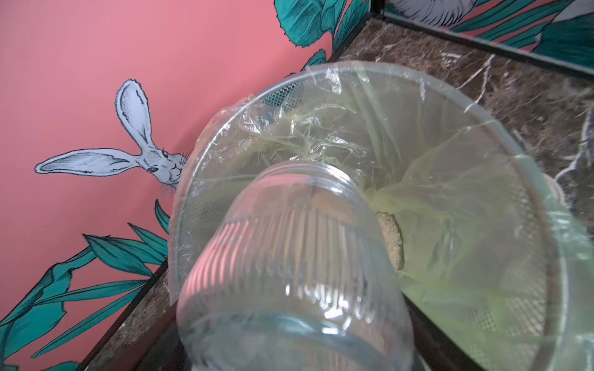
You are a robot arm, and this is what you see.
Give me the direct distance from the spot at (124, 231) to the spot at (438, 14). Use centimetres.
Approximately 86.4 centimetres
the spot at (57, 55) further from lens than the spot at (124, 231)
No
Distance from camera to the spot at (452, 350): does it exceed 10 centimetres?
No
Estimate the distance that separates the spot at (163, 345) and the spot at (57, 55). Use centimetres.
Approximately 33.8 centimetres
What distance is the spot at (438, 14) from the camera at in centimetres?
Approximately 53.1 centimetres
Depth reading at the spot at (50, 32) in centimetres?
Approximately 22.6 centimetres
